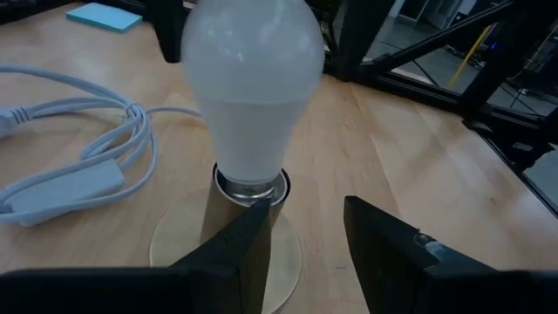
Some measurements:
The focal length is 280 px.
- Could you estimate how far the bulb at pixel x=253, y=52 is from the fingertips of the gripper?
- 6.1 centimeters in a straight line.
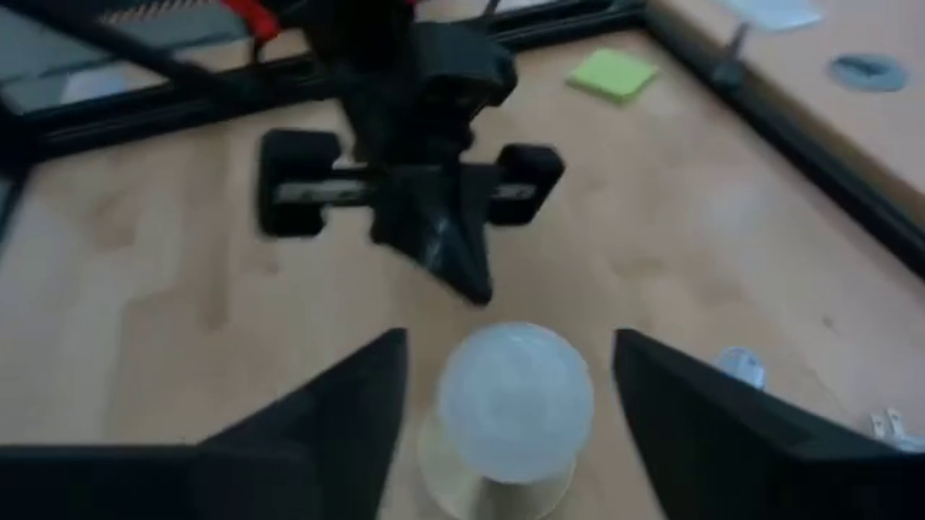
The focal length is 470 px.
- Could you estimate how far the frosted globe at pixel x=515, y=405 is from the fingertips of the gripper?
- 7.2 centimeters in a straight line.
